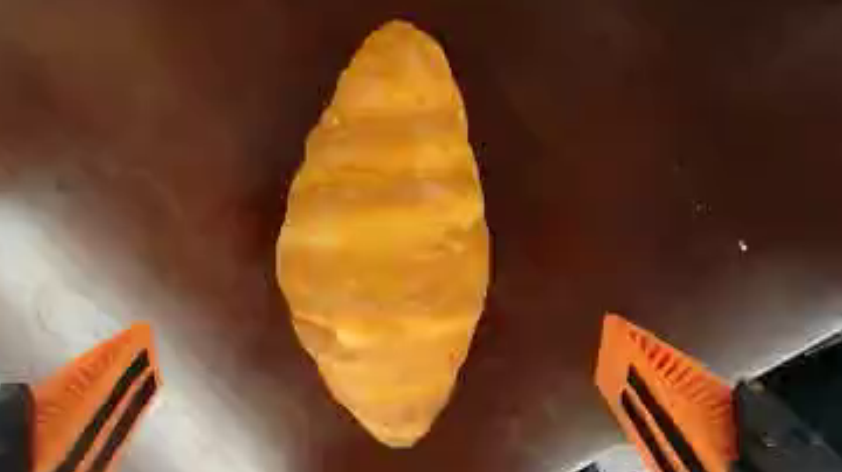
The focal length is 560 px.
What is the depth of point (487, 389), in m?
0.22
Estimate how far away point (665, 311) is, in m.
0.21
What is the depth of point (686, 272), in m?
0.20
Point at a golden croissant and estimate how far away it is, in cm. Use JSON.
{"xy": [384, 244], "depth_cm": 15.9}
